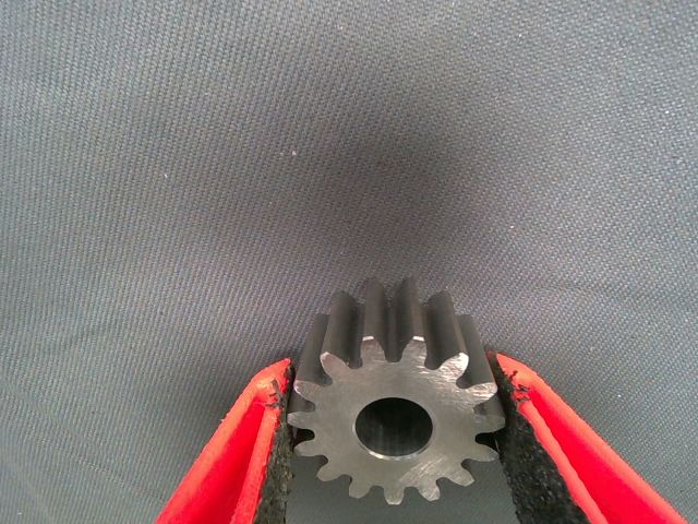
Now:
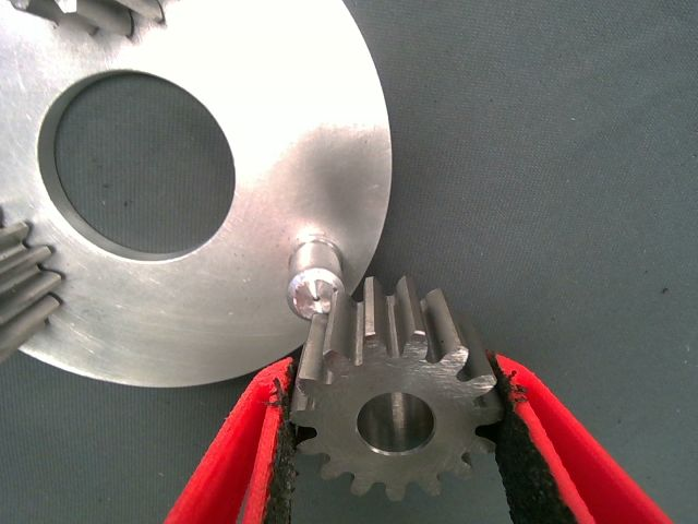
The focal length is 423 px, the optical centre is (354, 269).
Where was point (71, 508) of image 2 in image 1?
out of view
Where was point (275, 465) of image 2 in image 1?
on the gripper
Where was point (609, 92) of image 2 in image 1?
out of view
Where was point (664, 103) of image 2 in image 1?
out of view
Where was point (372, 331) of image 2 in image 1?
moved
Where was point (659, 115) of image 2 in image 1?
out of view
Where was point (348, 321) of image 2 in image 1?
on the gripper
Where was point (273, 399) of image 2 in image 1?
on the gripper
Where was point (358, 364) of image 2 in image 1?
moved
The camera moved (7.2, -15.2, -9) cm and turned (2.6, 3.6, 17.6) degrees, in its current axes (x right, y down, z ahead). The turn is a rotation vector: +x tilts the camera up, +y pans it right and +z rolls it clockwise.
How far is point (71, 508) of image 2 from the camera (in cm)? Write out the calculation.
In image 1: out of view, so can't triangulate
Estimated depth ≈ 16.1 cm
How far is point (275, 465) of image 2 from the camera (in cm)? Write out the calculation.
In image 1: it moves with the camera, so can't triangulate
Estimated depth ≈ 6.8 cm
